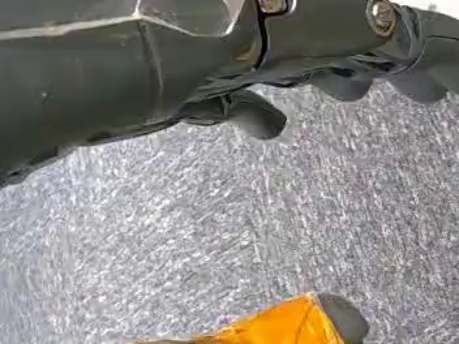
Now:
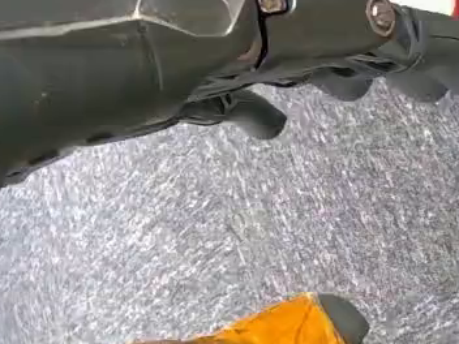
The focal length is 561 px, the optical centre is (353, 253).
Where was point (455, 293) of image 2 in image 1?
out of view
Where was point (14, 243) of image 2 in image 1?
[34, 205]
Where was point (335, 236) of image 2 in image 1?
[354, 246]
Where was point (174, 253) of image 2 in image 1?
[189, 239]
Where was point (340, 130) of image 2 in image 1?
[372, 140]
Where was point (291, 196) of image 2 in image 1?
[314, 198]
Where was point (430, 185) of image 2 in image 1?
[457, 208]
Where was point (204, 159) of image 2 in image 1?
[230, 149]
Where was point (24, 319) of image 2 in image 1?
[34, 283]
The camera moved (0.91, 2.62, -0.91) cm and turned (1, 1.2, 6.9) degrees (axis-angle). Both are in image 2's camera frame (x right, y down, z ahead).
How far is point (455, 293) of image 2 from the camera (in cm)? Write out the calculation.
Same point in image 1: out of view, so can't triangulate
Depth ≈ 62.0 cm
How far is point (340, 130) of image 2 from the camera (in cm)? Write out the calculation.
Same point in image 1: (372, 140)
Lens distortion: small
Without the rotation = (372, 140) rotated by (-1, -1.2, -6.9) degrees = (347, 149)
Shift in y = 149 - 130 = 19 px
Pixels from centre = 149 - 253 = -104 px
Depth = (focal length × move down - pixels from centre × move ahead) / shift = (561 × 2.62 - (-104) × (-0.91)) / 19 = (1469.82 - 94.64) / 19 = 1375.18 / 19 = 72.4 cm
